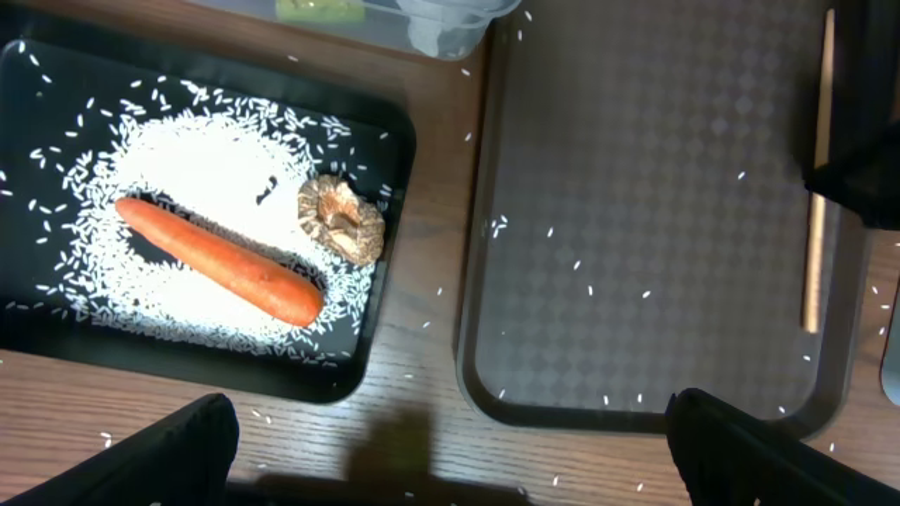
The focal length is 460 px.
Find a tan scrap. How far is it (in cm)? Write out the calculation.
Position in the image: (342, 219)
Opposite edges: (299, 189), (382, 245)
Span in the image = √((382 − 299)² + (245 − 189)²) = 100 px
Actual span ≈ 6.5 cm
Depth = focal length × actual span / span in the image = 460 × 6.5 / 100 = 29.9 cm
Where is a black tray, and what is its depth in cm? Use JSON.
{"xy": [41, 309], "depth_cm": 28.5}
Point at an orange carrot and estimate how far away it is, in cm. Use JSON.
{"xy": [218, 260], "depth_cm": 27.6}
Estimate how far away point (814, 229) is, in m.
0.343
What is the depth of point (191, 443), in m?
0.080
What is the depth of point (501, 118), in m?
0.312
